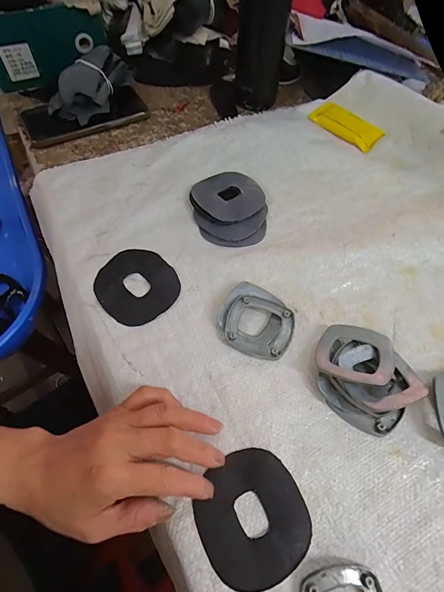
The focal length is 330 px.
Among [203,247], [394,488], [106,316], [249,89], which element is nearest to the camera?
[394,488]

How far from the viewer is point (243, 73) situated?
48.1cm

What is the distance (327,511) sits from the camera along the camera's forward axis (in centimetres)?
25.4

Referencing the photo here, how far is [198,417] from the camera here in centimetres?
26.1

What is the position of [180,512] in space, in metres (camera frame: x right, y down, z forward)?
(-0.031, 0.159, 0.249)

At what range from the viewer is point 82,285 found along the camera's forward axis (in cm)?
33.3

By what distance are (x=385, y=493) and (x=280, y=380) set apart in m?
0.112

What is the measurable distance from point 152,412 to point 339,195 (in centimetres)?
33.8

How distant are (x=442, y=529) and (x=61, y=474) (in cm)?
27.4

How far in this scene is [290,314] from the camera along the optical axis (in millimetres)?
318

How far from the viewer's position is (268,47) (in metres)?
0.442

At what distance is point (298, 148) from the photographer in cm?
45.4

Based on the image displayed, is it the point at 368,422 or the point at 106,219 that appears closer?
the point at 368,422

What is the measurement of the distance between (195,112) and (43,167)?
233mm

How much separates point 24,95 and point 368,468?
63.3cm

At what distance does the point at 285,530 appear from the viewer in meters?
0.246

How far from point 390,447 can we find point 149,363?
213 mm

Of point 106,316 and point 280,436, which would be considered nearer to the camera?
point 280,436

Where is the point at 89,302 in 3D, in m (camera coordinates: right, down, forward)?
(-0.130, 0.007, 0.324)

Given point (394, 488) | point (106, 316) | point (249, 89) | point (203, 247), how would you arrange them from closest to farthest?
point (394, 488), point (106, 316), point (203, 247), point (249, 89)

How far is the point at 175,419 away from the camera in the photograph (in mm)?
248

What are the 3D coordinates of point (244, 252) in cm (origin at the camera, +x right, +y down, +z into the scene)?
(2.5, -4.8, 36.5)
